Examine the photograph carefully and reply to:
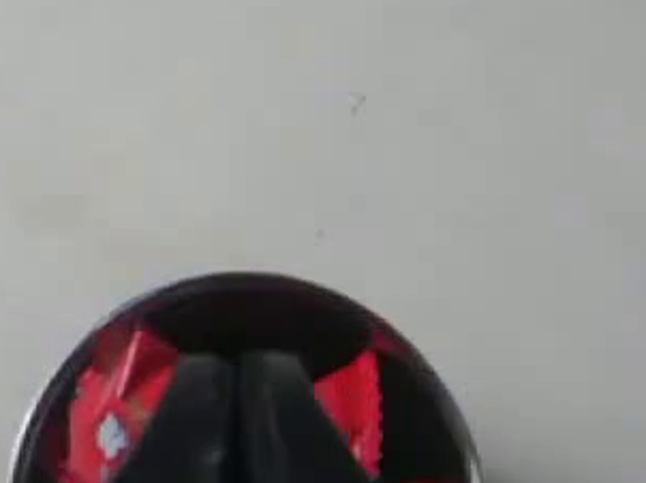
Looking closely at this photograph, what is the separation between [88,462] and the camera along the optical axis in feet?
0.49

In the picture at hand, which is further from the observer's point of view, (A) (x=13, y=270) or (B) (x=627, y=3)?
(B) (x=627, y=3)

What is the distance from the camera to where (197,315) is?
16.4 cm

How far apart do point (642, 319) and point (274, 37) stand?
11.1 cm

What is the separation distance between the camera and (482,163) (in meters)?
0.26

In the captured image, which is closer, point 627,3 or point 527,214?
point 527,214

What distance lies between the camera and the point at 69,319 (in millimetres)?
236

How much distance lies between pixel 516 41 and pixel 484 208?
0.159ft

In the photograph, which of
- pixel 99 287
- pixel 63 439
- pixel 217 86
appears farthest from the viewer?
pixel 217 86

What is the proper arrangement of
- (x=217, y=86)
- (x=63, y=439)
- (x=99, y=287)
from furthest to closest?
(x=217, y=86), (x=99, y=287), (x=63, y=439)

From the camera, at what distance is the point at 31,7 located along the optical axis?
268mm

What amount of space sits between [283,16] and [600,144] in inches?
3.34

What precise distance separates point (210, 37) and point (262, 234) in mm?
57

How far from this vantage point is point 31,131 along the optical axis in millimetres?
254

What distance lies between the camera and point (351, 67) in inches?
10.43

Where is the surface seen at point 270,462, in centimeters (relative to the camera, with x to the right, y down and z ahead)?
(-0.5, 1.9, 9.3)

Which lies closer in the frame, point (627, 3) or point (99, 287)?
point (99, 287)

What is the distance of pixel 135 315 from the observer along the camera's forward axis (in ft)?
0.52

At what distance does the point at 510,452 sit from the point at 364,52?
4.06 inches

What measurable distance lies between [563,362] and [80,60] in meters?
0.14

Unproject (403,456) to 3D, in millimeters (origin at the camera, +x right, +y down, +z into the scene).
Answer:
(12, 32, 162)

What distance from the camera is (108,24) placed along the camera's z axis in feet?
0.88

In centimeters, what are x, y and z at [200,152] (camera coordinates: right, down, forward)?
(-3.0, -2.1, 25.3)
